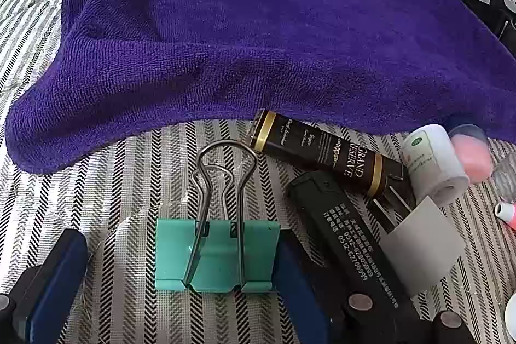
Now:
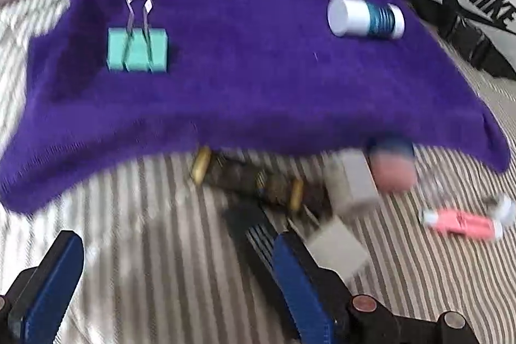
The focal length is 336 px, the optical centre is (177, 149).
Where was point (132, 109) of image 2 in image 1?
[187, 49]
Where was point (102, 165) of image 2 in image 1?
[141, 123]
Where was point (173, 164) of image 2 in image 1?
[229, 128]
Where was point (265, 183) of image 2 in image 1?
[340, 155]
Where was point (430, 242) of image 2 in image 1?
[505, 238]
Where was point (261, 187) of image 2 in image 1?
[337, 159]
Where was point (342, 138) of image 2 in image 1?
[418, 114]
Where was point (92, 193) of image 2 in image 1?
[127, 155]
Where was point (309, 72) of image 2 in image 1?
[372, 50]
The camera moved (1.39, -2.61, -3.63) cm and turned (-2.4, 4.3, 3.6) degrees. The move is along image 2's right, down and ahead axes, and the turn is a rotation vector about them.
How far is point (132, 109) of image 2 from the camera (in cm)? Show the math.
Match in image 1: (187, 49)
Lens distortion: small
Corrected for the turn = (187, 49) rotated by (2.4, -4.3, -3.6) degrees = (155, 34)
Shift in y = 34 - 109 = -75 px
Pixels from centre = 34 - 149 = -115 px
Depth = (focal length * move down - pixels from centre * move ahead) / shift = (336 * (-2.61) - (-115) * (-3.63)) / (-75) = (-876.96 - 417.45) / (-75) = -1294.41 / (-75) = 17.3 cm
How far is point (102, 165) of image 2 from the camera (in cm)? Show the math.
Match in image 1: (141, 123)
Lens distortion: small
Corrected for the turn = (141, 123) rotated by (2.4, -4.3, -3.6) degrees = (113, 112)
Shift in y = 112 - 165 = -53 px
Pixels from centre = 112 - 149 = -37 px
Depth = (focal length * move down - pixels from centre * move ahead) / shift = (336 * (-2.61) - (-37) * (-3.63)) / (-53) = (-876.96 - 134.31) / (-53) = -1011.27 / (-53) = 19.1 cm
